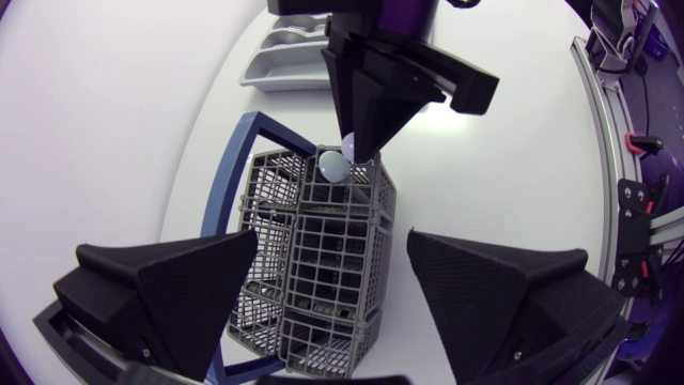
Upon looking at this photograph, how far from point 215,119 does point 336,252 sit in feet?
1.59

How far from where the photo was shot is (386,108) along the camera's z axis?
137mm

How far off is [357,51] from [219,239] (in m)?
0.15

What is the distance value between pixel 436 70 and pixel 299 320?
21.8 centimetres

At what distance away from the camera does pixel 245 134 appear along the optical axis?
0.505 ft

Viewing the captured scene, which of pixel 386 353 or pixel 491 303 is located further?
pixel 386 353

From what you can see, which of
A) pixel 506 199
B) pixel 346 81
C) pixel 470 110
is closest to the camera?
pixel 470 110

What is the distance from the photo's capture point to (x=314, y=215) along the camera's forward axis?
0.22 m

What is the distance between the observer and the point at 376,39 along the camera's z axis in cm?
11.9

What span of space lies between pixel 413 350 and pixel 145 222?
24.48 inches

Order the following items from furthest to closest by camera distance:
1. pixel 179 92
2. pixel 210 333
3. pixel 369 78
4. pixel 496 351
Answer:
pixel 179 92, pixel 369 78, pixel 210 333, pixel 496 351

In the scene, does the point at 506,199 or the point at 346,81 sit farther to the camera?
the point at 506,199

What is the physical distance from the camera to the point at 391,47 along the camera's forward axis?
116mm

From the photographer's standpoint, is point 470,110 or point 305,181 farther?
point 305,181

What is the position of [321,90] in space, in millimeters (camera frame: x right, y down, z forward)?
(-20, -152, 420)

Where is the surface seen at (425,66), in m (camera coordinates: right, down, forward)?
(0.045, -0.052, 0.103)

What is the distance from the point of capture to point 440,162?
0.30 metres

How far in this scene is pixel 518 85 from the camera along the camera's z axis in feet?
0.91

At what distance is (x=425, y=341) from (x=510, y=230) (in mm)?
174

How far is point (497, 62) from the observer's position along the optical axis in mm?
302

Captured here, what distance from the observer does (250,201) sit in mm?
252

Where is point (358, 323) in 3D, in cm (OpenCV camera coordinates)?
(2.1, 12.0, 16.8)

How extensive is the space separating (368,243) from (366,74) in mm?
128
